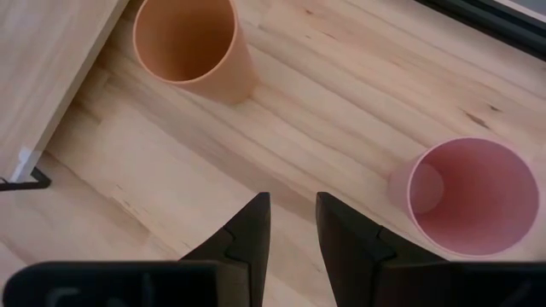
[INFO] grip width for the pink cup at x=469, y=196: 103 mm
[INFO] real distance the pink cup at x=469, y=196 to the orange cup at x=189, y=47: 295 mm
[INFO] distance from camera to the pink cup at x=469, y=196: 244 mm
